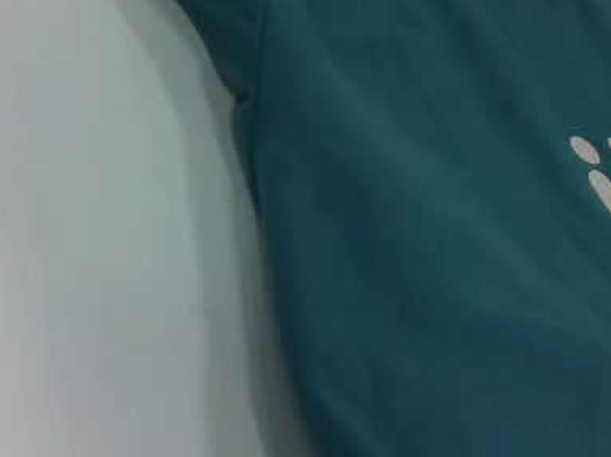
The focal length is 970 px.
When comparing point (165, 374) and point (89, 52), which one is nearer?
point (165, 374)

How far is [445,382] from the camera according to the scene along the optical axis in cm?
24.5

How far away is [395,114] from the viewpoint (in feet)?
1.025

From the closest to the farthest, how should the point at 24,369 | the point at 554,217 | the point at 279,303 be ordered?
the point at 24,369
the point at 279,303
the point at 554,217

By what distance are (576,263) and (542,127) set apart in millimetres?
63

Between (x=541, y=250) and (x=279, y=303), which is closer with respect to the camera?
(x=279, y=303)

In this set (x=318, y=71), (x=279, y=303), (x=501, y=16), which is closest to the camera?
(x=279, y=303)

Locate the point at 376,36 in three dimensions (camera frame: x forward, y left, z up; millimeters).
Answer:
(338, -24, 67)

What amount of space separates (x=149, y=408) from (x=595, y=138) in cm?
21.7

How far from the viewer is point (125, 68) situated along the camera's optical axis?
0.920 feet

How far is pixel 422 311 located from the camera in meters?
0.254

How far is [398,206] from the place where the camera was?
0.875 feet

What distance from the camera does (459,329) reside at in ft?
0.839

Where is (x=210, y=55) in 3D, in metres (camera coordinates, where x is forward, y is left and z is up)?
(0.297, 0.029, 0.053)

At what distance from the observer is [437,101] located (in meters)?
0.330

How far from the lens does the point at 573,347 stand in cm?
27.4

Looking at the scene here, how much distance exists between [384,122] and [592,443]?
4.25 inches

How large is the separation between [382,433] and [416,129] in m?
0.117

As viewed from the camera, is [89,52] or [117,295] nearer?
[117,295]

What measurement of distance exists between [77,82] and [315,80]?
0.219 ft

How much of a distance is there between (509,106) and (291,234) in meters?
0.131

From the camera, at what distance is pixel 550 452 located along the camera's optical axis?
0.250 metres

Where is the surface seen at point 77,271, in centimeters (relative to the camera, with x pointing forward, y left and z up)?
(23.1, 5.4, -1.0)
